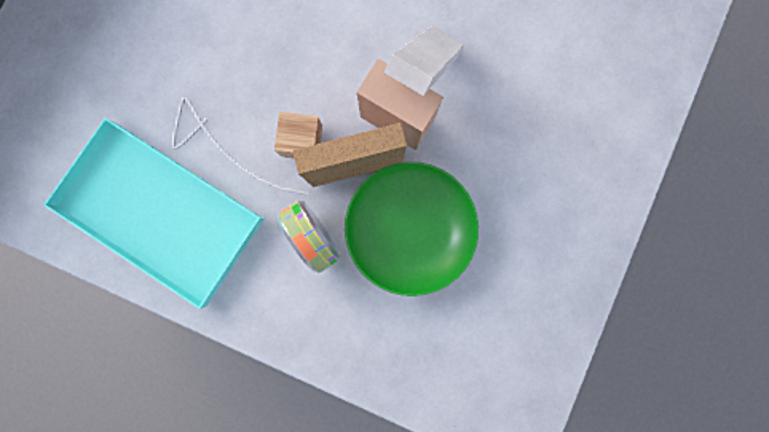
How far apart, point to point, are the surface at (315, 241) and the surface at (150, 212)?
About 0.234 metres.
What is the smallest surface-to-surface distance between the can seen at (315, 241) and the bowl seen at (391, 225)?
About 0.010 metres.
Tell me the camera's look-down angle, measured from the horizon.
About 86°.
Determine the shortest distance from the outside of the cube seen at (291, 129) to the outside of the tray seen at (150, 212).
About 0.077 metres.
